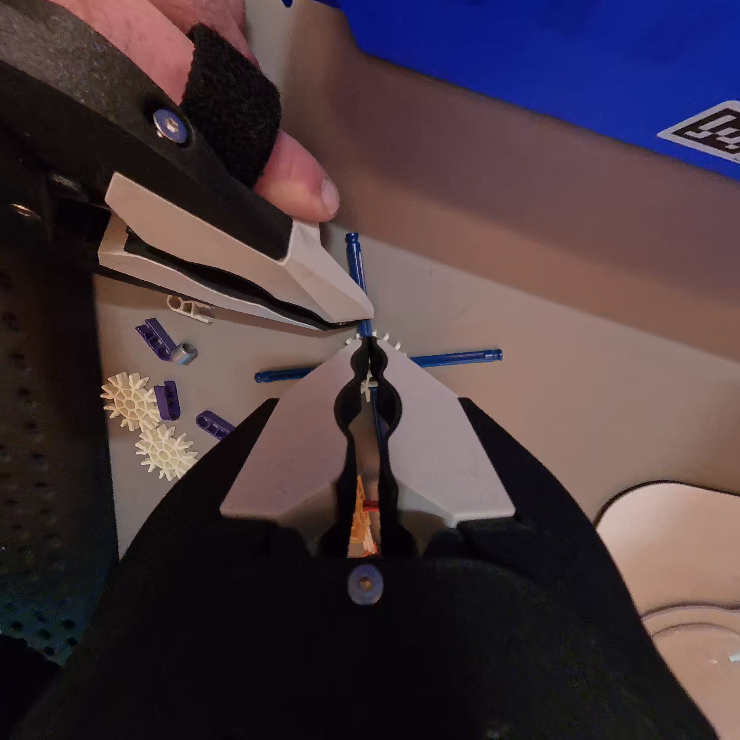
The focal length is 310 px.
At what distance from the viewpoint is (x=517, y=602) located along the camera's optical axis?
0.156 feet

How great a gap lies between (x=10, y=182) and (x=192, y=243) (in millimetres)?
35

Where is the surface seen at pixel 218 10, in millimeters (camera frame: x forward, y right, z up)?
(78, -38, 91)

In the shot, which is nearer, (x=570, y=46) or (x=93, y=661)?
(x=93, y=661)

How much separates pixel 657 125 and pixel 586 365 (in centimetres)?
9.4

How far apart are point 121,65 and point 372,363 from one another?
10.1 centimetres

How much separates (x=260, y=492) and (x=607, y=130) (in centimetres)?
17.1

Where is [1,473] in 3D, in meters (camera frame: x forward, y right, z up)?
(0.194, -0.231, -0.065)

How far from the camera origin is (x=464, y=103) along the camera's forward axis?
0.13 m

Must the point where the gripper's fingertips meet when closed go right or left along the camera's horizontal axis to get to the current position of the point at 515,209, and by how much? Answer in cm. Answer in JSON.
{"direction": "right", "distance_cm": 6.3}

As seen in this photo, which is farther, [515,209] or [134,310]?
[134,310]

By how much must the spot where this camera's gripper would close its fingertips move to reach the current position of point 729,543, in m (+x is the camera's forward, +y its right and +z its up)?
(0.018, 0.197, -0.110)

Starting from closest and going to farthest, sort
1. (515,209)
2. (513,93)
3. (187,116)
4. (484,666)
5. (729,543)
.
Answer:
(484,666), (187,116), (513,93), (515,209), (729,543)

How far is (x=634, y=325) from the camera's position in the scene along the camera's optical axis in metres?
0.14

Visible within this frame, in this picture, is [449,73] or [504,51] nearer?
[504,51]

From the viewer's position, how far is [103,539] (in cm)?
22.3

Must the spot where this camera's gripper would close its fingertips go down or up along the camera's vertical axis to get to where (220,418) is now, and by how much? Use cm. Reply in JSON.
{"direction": "down", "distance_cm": 4.4}

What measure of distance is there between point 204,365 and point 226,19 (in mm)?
144

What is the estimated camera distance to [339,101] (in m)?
0.13

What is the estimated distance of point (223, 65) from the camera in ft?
0.23

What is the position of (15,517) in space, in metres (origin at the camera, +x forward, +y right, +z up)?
(0.206, -0.235, -0.098)

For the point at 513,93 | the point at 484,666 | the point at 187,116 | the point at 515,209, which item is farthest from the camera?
the point at 515,209

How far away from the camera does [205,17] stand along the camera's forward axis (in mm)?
76

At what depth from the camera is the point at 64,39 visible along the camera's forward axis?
0.05 meters

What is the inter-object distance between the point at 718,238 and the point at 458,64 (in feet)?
0.42

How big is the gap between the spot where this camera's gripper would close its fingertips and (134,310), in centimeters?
13.4

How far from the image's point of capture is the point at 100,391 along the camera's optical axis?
0.619 feet
